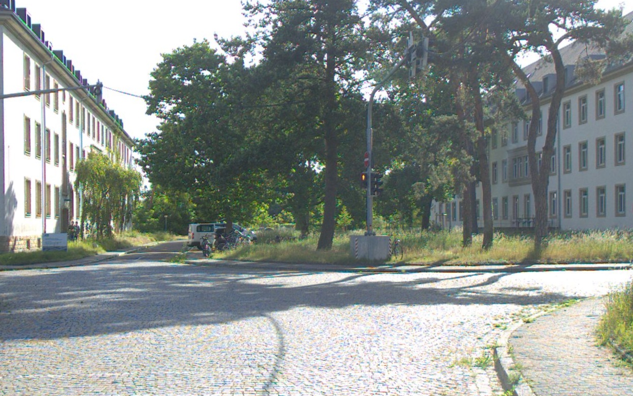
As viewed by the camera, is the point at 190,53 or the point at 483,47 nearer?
the point at 483,47

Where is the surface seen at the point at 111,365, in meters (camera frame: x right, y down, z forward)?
(-2.31, 1.79, 9.12)

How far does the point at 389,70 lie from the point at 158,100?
2316cm

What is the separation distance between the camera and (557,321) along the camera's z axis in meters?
13.3

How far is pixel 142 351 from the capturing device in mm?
10160

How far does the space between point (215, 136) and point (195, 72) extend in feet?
13.3

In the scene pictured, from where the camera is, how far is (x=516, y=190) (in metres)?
81.1

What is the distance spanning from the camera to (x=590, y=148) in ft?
216

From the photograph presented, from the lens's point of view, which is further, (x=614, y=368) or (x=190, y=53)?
(x=190, y=53)

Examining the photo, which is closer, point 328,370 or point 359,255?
point 328,370

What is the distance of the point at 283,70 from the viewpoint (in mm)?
35855

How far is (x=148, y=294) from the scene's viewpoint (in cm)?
1877

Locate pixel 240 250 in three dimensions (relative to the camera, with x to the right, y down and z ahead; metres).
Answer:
(-3.63, 2.40, 39.16)

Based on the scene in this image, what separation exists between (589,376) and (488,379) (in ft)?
3.40

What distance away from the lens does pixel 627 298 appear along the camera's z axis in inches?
457

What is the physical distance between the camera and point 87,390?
766 cm

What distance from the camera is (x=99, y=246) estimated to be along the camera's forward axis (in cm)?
5112

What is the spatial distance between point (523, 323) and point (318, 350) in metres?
4.12

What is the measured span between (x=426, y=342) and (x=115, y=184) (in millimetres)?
52456

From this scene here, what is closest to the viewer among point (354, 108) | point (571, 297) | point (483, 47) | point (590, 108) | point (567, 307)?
point (567, 307)

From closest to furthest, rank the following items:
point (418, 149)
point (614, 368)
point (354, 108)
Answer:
point (614, 368), point (354, 108), point (418, 149)

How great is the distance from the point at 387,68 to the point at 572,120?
39.9 m

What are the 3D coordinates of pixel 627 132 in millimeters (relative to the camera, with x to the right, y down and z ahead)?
(21860, -4379, 60010)
